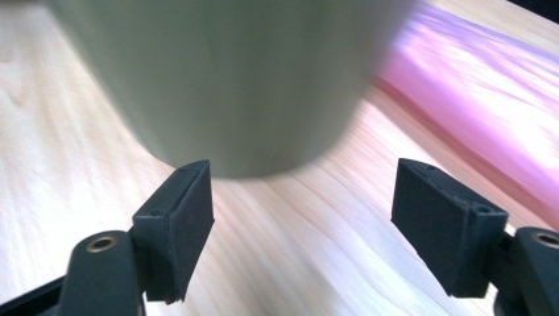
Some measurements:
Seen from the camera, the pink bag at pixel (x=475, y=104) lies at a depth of 21.7 cm.
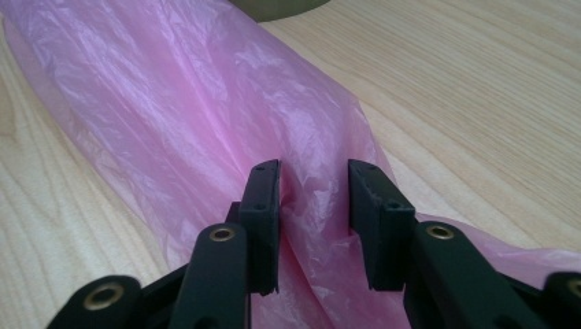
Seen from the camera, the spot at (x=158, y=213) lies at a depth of 9.4 cm.
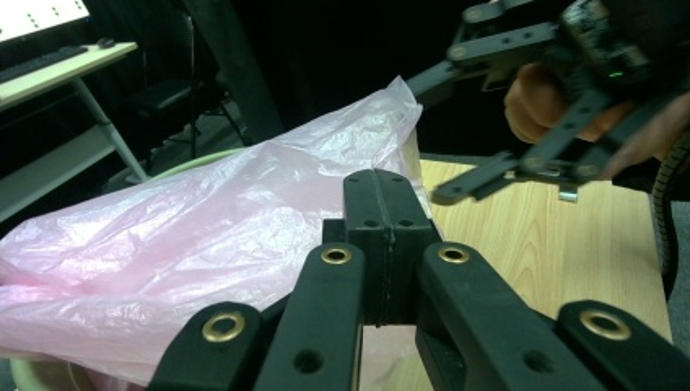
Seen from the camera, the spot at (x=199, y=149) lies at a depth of 213.5 cm.
